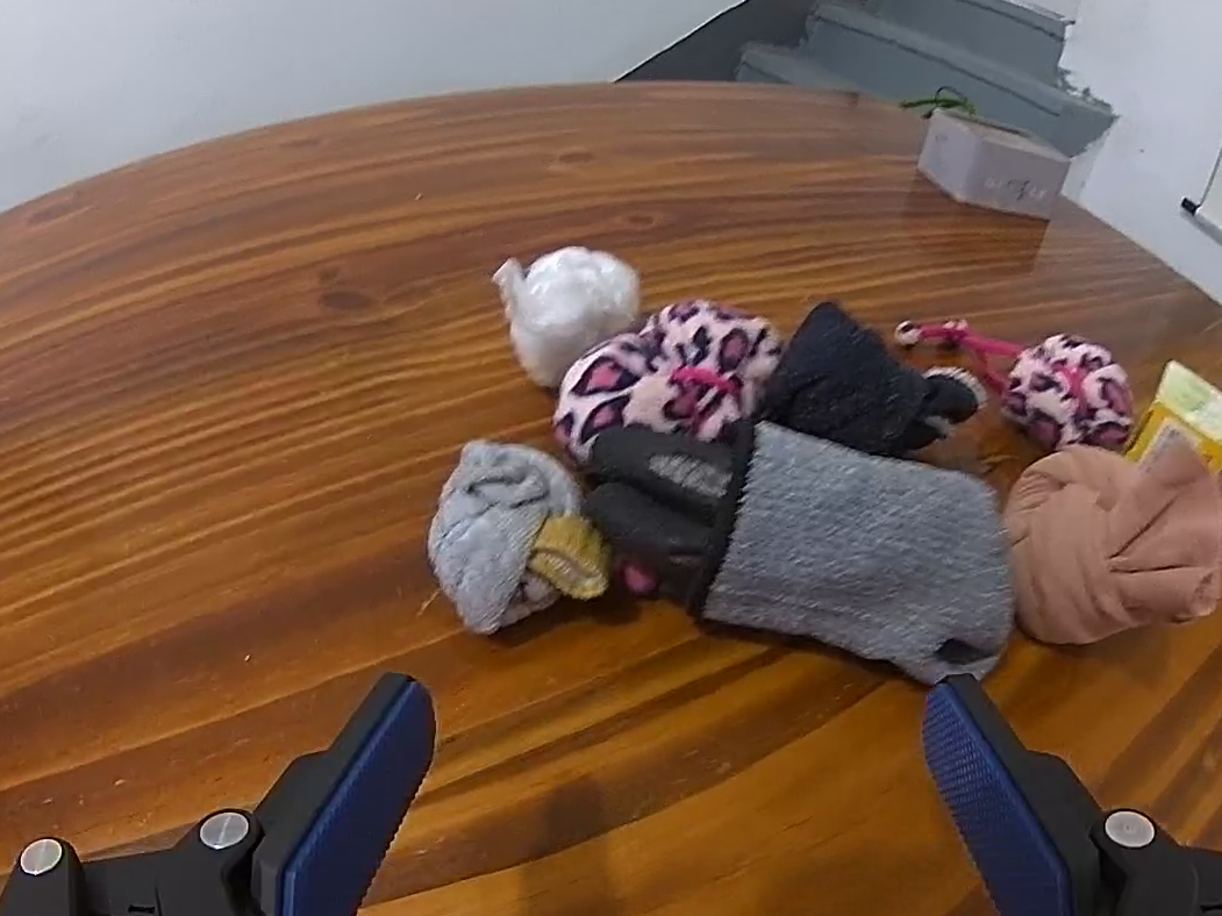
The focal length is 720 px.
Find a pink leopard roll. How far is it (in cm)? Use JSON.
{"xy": [655, 380], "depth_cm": 21.8}
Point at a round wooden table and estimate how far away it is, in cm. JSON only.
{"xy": [201, 369], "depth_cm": 25.3}
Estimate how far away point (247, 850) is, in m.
0.065
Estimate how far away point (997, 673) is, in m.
0.198
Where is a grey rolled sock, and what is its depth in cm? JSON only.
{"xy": [504, 531], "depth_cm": 17.5}
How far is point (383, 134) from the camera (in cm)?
47.0
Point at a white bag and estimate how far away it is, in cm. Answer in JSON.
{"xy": [567, 299], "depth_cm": 25.0}
